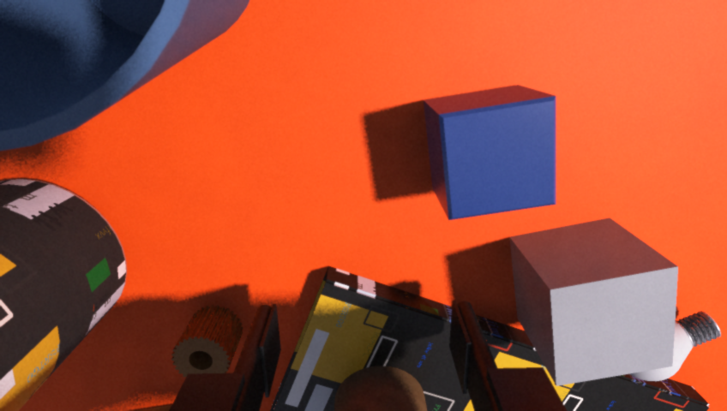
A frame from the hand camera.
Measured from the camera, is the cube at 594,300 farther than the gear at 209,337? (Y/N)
N.
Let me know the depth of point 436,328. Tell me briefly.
About 7.2 inches from the camera.
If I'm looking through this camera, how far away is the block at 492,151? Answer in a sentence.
It's about 5.2 inches away.
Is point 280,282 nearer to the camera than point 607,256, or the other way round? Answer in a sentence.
That's point 607,256.
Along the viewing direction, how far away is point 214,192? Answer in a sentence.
I'd estimate 6.8 inches.
